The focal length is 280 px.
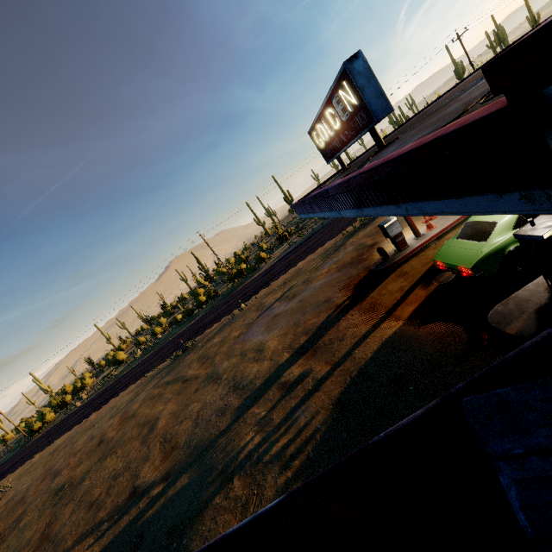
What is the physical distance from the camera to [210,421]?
11.1 metres

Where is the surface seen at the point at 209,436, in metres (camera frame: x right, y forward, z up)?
(-2.47, 10.21, -5.95)

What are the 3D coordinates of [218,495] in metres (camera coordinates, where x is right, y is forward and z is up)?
(-1.55, 7.45, -5.93)

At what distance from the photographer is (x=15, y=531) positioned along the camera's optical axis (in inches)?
580

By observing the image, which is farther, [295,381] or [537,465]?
[295,381]

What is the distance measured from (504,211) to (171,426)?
15019mm

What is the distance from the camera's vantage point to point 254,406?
996 cm

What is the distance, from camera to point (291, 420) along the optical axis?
8117 mm

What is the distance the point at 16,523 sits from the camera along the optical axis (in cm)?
1570

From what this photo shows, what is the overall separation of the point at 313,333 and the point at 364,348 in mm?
3272

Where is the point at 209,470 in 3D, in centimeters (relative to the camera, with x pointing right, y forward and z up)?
(-208, 858, -604)

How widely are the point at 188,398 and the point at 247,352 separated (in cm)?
404

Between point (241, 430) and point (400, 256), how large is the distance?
9562 millimetres

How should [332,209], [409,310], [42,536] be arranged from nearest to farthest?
[332,209] → [409,310] → [42,536]

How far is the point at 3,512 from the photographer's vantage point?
18.9 metres

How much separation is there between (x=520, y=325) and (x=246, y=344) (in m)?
12.5

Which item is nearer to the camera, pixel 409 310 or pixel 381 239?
pixel 409 310

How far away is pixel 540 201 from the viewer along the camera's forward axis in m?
1.86

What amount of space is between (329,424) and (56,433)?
119ft

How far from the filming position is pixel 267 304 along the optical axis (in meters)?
19.8

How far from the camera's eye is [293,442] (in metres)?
7.33

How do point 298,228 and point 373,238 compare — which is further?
point 298,228

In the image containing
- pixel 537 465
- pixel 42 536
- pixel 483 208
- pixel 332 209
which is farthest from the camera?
pixel 42 536
